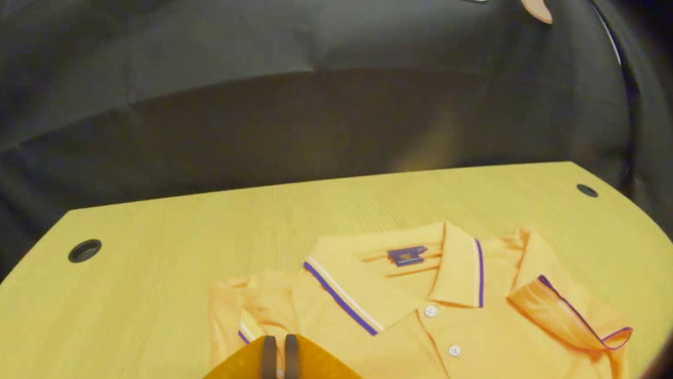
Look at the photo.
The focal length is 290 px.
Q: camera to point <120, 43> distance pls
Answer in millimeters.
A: Somewhere near 330 mm.
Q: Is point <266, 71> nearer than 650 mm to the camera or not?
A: yes
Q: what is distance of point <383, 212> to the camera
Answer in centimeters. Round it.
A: It's about 35 cm away.
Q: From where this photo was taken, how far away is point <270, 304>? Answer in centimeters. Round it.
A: It's 20 cm away.
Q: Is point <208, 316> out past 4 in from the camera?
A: yes
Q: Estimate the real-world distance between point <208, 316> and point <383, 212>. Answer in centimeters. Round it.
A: They're about 24 cm apart.
